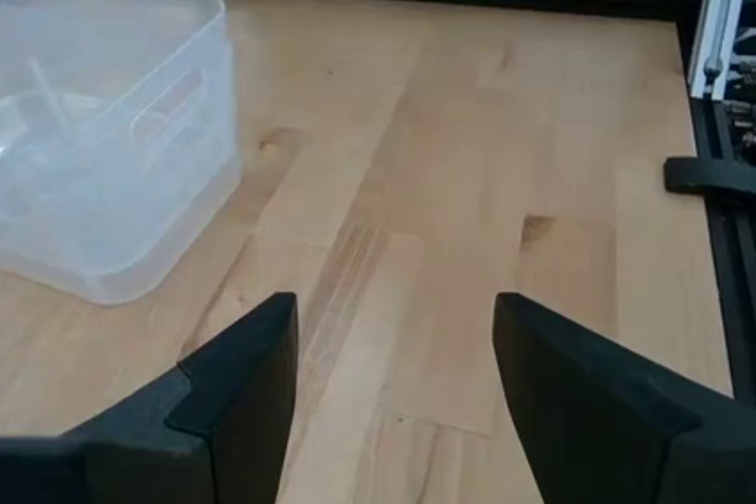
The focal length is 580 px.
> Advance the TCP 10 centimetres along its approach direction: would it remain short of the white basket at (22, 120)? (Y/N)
Y
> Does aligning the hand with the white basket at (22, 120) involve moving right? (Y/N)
N
